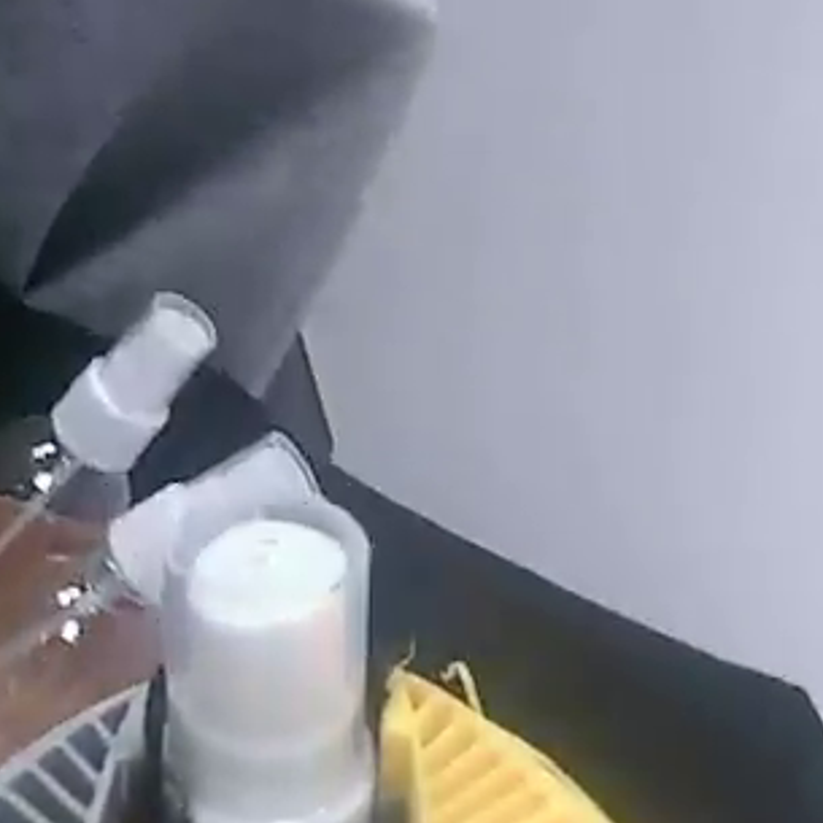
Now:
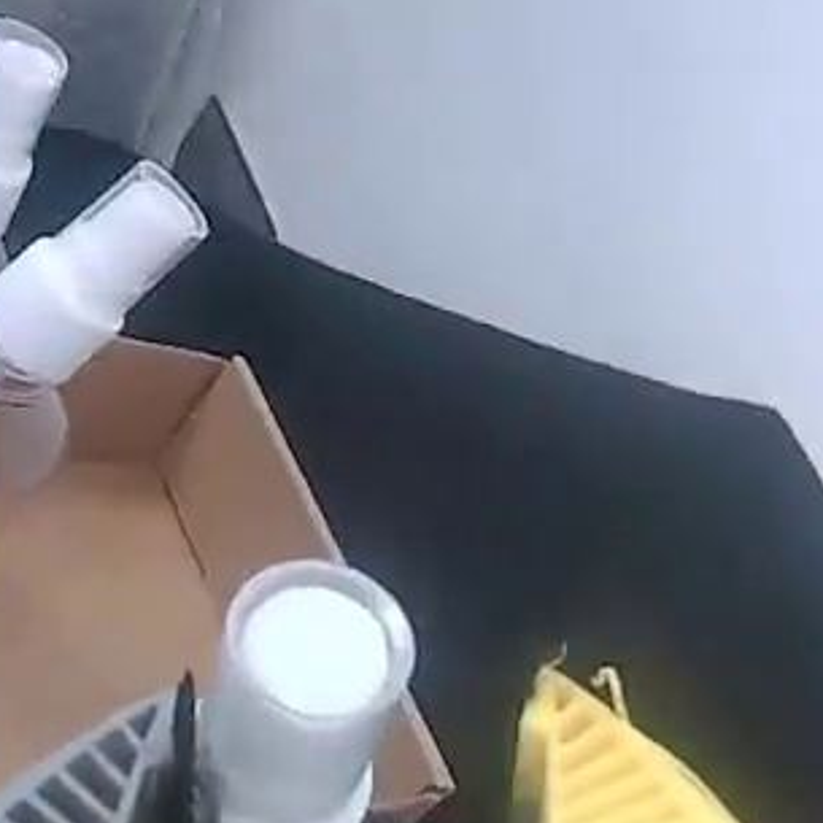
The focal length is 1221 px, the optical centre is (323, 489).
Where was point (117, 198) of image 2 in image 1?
[249, 459]
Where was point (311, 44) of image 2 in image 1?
[394, 279]
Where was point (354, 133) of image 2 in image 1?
[424, 364]
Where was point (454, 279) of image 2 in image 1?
[503, 513]
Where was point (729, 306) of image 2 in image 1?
[767, 580]
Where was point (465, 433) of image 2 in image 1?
[503, 675]
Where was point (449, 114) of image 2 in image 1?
[515, 361]
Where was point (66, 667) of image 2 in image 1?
out of view
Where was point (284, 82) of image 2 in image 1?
[364, 308]
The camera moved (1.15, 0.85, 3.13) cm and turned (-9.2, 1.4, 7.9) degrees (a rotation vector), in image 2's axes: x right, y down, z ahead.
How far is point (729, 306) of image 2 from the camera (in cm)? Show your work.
Match in image 1: (767, 580)
Lens distortion: small
With the camera's turn undone = (767, 580) rotated by (9.2, -1.4, -7.9) degrees = (730, 324)
Disparity in y = 324 − 306 = 18 px
Pixels from centre = 324 − 489 = -165 px
Depth = (focal length × move down − pixels from centre × move ahead) / disparity = (1221 × 0.85 − (-165) × 3.13) / 18 = (1037.85 − (-516.45)) / 18 = 1554.3 / 18 = 86.3 cm
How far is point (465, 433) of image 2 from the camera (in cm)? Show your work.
Match in image 1: (503, 675)
Lens distortion: small
With the camera's turn undone = (503, 675) rotated by (9.2, -1.4, -7.9) degrees = (481, 454)
Disparity in y = 454 − 433 = 21 px
Pixels from centre = 454 − 489 = -35 px
Depth = (focal length × move down − pixels from centre × move ahead) / disparity = (1221 × 0.85 − (-35) × 3.13) / 21 = (1037.85 − (-109.55)) / 21 = 1147.4 / 21 = 54.6 cm
